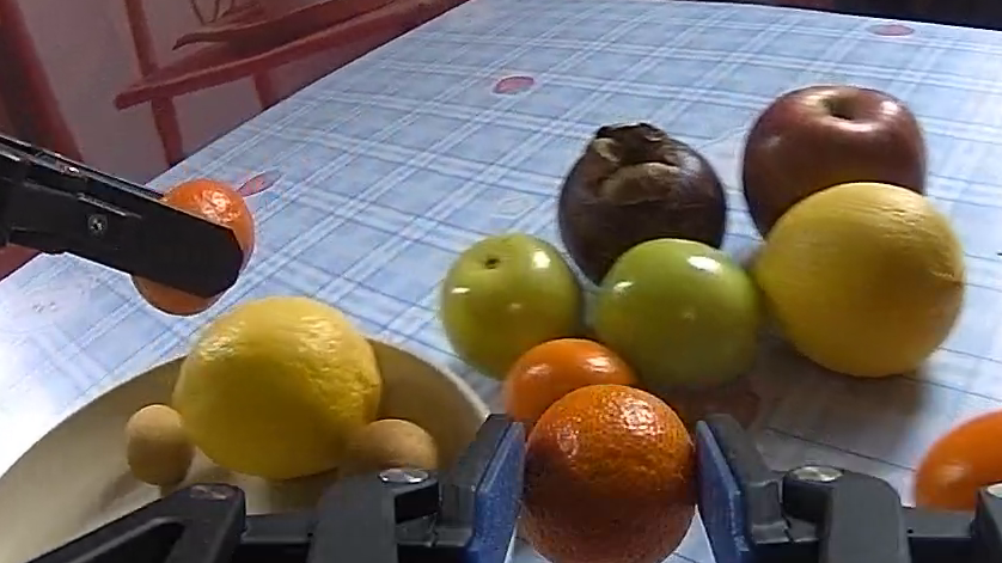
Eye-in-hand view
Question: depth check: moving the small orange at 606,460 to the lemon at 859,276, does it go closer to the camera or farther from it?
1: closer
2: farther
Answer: 2: farther

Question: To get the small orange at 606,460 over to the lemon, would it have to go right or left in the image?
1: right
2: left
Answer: 1: right

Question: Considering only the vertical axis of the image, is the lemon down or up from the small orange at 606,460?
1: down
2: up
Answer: 2: up

